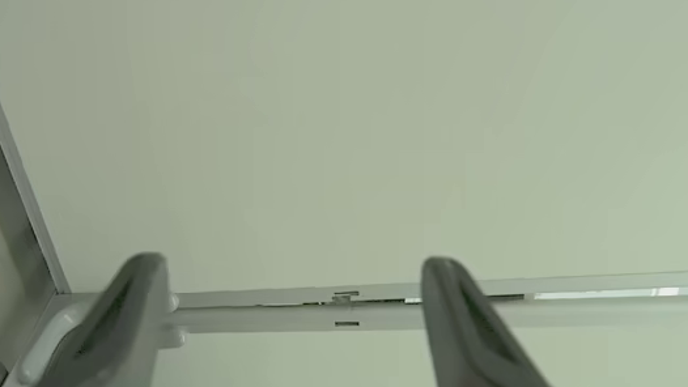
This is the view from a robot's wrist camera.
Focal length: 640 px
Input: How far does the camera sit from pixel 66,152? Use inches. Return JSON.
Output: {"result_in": 30.9}
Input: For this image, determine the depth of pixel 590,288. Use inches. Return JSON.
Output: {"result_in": 35.2}
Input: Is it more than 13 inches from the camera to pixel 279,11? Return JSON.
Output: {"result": true}
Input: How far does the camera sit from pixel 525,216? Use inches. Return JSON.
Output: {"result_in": 33.1}
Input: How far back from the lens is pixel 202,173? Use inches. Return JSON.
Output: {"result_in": 31.7}
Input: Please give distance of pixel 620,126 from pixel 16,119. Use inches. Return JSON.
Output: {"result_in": 28.3}
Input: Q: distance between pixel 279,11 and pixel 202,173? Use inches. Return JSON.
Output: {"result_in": 8.8}
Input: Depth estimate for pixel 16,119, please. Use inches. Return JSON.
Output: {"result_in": 30.0}
